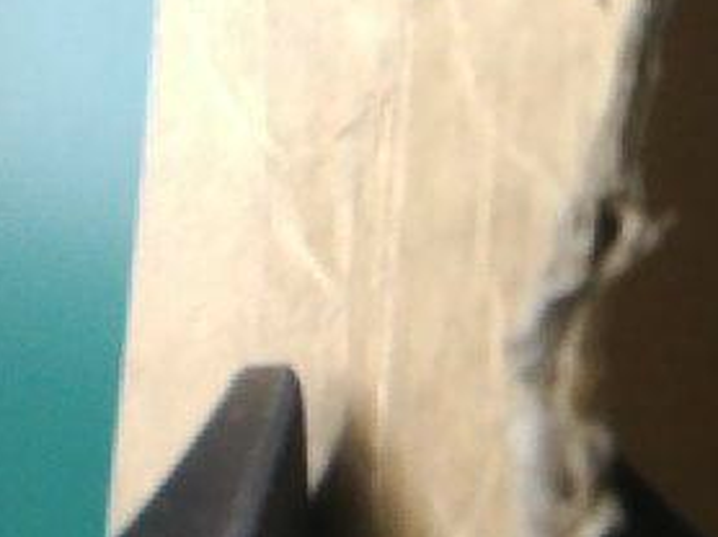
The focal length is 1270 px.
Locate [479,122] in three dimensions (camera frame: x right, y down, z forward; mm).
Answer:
(8, -10, 86)

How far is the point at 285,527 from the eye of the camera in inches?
3.88

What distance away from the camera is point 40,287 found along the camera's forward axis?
0.480 metres

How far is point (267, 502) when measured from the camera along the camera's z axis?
0.305 ft

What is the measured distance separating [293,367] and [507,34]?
0.140ft

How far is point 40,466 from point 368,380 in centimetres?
39.1

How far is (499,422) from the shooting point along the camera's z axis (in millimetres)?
81

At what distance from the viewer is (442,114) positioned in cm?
9.1

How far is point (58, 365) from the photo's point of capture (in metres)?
0.466

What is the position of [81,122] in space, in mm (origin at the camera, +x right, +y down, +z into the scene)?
(-104, -55, 477)

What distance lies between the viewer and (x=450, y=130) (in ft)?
0.295

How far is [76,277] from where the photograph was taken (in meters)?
0.465

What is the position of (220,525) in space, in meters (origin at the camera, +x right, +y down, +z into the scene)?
(-0.009, 0.017, 0.090)

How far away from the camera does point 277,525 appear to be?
95 mm

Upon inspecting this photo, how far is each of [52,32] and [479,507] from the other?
448mm
